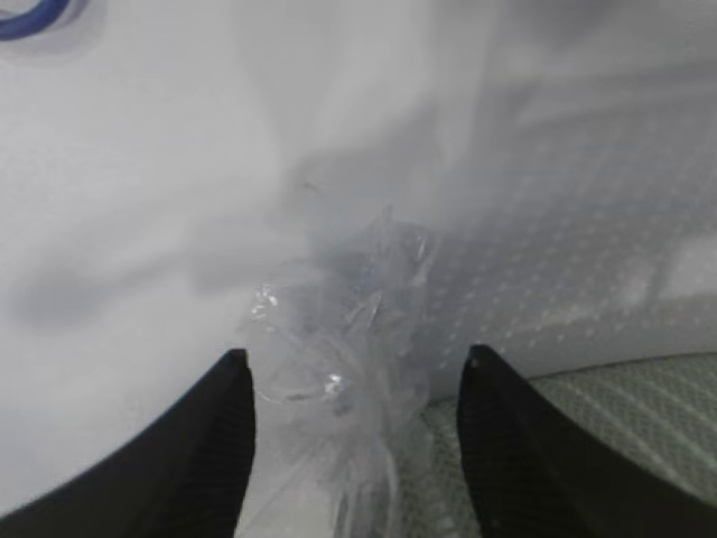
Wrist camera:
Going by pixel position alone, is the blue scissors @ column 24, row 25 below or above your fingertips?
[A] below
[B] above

[B]

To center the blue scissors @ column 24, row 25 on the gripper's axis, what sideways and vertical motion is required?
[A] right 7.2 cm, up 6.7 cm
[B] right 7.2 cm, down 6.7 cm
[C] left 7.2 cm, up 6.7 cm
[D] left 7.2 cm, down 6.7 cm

[C]

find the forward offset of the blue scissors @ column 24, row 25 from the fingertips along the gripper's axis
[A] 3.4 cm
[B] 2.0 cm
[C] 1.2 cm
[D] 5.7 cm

[A]

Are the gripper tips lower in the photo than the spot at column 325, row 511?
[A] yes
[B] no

[B]

